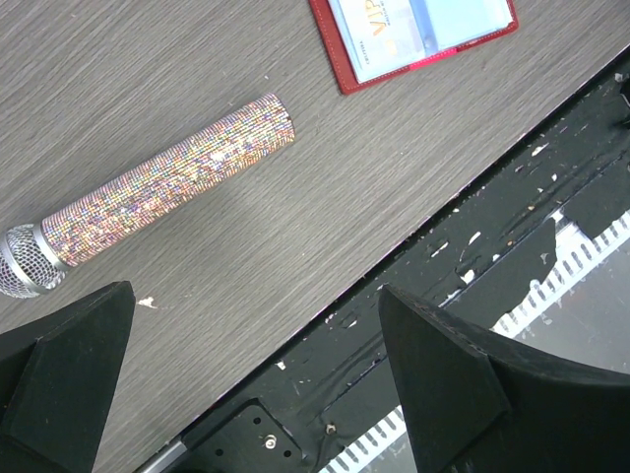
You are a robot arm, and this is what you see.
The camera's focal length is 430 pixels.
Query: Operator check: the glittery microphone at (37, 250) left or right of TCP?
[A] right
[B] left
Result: [B] left
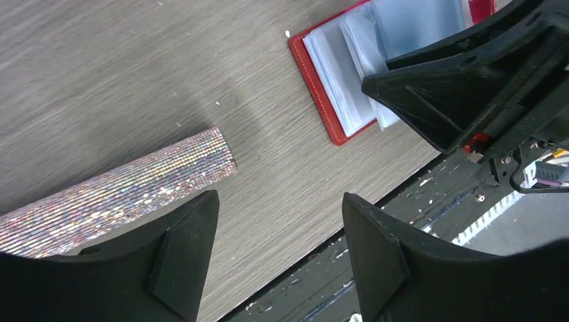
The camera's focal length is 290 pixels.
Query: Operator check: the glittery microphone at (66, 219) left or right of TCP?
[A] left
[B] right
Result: [A] left
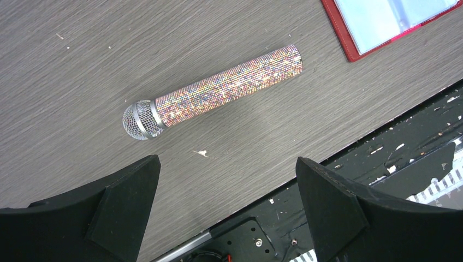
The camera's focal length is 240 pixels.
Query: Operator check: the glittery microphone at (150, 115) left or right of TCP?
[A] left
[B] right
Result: [A] left
